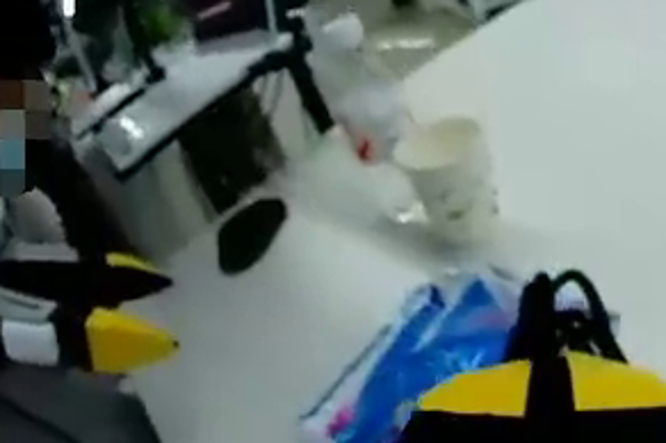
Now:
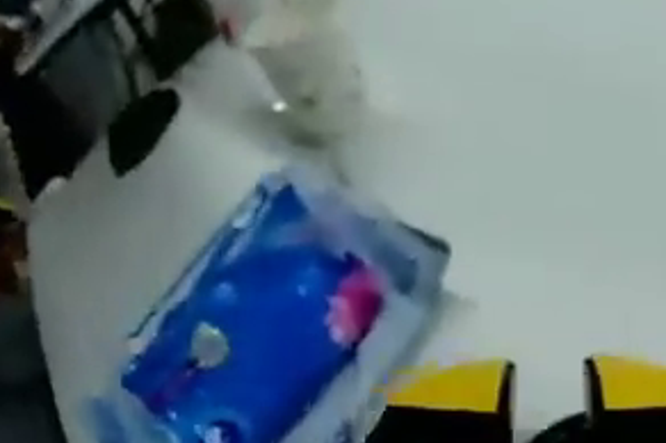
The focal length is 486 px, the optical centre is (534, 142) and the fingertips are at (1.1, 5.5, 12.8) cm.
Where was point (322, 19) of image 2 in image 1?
[469, 144]
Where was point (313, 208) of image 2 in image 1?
[500, 303]
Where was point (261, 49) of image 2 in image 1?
[420, 170]
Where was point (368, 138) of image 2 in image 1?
[501, 246]
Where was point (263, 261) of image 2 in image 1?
[455, 346]
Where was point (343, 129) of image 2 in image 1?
[480, 238]
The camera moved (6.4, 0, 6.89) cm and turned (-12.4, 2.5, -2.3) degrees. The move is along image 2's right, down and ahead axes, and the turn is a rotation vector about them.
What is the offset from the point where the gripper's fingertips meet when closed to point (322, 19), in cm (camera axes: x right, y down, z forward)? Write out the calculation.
In image 1: (469, 144)
Lens distortion: too large to triangulate
Depth by eye: about 24.4 cm
Right of the camera: about -11.7 cm
Down from the camera: about -6.8 cm
Offset = (right, down, depth) - fingertips = (-11.7, -6.8, 24.4) - (1.1, 5.5, 12.8) = (-12.8, -12.3, 11.6) cm
Between the fingers? no
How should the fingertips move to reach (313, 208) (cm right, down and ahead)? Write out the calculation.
In image 1: (500, 303)
Lens distortion: too large to triangulate
Depth by eye: about 19.6 cm
Right of the camera: about -9.7 cm
Down from the camera: about 2.9 cm
Offset = (right, down, depth) - fingertips = (-9.7, 2.9, 19.6) - (1.1, 5.5, 12.8) = (-10.8, -2.6, 6.8) cm
Between the fingers? no
